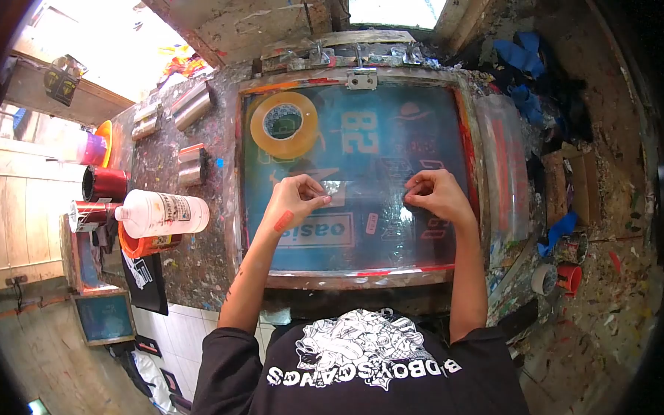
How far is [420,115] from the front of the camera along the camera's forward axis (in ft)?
1.474

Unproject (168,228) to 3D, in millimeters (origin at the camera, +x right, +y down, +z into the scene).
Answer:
(-299, 37, 338)

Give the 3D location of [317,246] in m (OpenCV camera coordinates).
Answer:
(-0.030, 0.079, 0.457)

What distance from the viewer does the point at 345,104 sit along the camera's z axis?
456mm

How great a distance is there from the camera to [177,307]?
1.119m

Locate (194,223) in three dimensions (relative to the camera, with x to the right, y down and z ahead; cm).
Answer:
(-28.9, 3.2, 41.9)

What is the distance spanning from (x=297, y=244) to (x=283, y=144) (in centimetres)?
20.3

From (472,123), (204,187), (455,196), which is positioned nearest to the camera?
(455,196)

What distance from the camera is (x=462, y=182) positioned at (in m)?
0.444

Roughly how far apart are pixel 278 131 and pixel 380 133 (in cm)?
21.7

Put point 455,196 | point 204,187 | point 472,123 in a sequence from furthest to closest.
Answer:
point 204,187, point 472,123, point 455,196

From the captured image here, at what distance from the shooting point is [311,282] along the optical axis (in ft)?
1.377

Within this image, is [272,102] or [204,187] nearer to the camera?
[272,102]

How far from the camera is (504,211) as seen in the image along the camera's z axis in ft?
1.408

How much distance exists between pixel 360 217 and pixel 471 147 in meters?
0.288

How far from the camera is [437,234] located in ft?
1.445

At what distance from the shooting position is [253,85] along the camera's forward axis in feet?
1.426

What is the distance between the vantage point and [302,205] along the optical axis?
0.389m

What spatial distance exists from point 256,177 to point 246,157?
53 mm

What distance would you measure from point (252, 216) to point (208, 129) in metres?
0.253

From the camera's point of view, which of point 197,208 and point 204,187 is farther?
point 204,187

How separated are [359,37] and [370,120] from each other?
25.3cm

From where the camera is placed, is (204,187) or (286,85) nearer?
(286,85)
